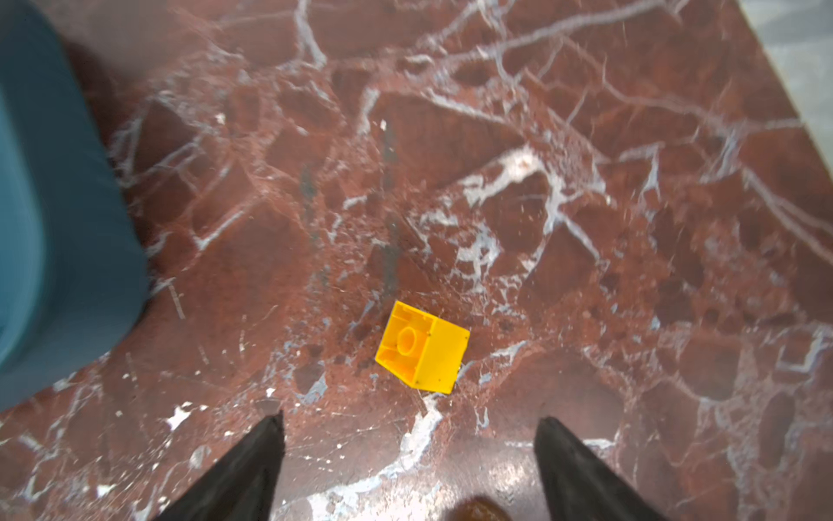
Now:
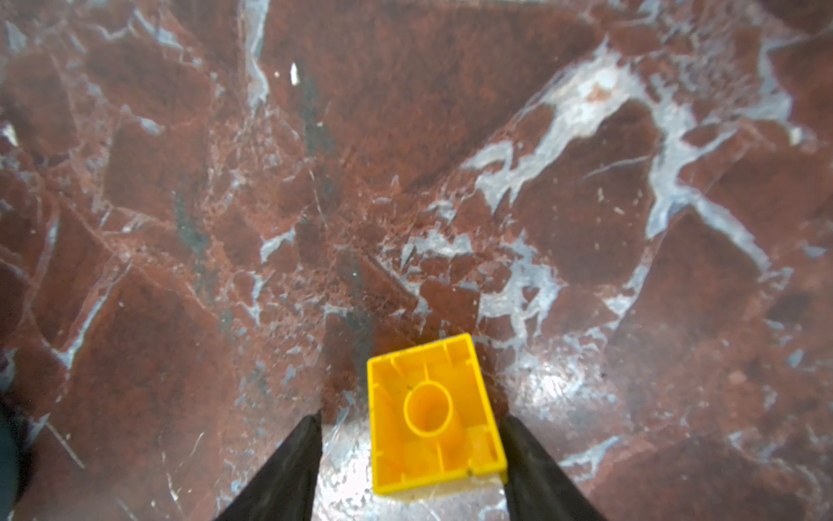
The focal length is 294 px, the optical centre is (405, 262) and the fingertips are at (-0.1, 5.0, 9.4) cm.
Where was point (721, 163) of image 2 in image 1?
[577, 205]
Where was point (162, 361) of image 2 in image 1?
[264, 255]
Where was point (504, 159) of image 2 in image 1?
[478, 183]
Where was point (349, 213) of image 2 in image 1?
[397, 193]
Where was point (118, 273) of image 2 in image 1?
[256, 200]
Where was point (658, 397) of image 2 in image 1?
[547, 320]
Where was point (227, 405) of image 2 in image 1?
[298, 289]
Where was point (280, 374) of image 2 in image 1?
[337, 274]
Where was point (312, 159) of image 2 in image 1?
[384, 164]
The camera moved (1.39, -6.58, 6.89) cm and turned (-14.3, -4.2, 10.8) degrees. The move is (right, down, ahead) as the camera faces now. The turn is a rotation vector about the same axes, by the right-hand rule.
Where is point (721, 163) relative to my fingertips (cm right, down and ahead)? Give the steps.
In image 1: (577, 205)
Lens distortion: small
Without the rotation = (577, 205) rotated by (14.3, 4.2, -10.8) degrees = (604, 78)
Disparity in x = 604 − 721 = -117 px
Pixels from centre = 604 − 405 = 199 px
Depth = (focal length × move right − pixels from centre × move ahead) ÷ disparity = (294 × 1.39 − 199 × 6.89) ÷ (-117) = (408.66 − 1371.11) ÷ (-117) = -962.45 ÷ (-117) = 8.2 cm
Right of the camera ≈ 8.9 cm
Down from the camera ≈ -2.6 cm
From the fingertips = (right, down, depth) − fingertips = (8.9, -2.6, 8.2) − (-0.1, 5.0, 9.4) = (9.0, -7.6, -1.2) cm
Would closing now pinch that exact spot? no
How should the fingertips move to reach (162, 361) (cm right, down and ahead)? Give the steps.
In image 1: (264, 255)
Lens distortion: small
Without the rotation = (264, 255) rotated by (14.3, 4.2, -10.8) degrees = (281, 206)
Disparity in y = 206 − 361 = -155 px
Pixels from centre = 206 − 262 = -56 px
Depth = (focal length × move down − pixels from centre × move ahead) ÷ disparity = (294 × (-6.58) − (-56) × 6.89) ÷ (-155) = (-1934.52 − (-385.84)) ÷ (-155) = -1548.68 ÷ (-155) = 10.0 cm
Right of the camera ≈ -8.4 cm
Down from the camera ≈ 3.1 cm
From the fingertips = (right, down, depth) − fingertips = (-8.4, 3.1, 10.0) − (-0.1, 5.0, 9.4) = (-8.3, -1.9, 0.6) cm
Would closing now pinch that exact spot? no
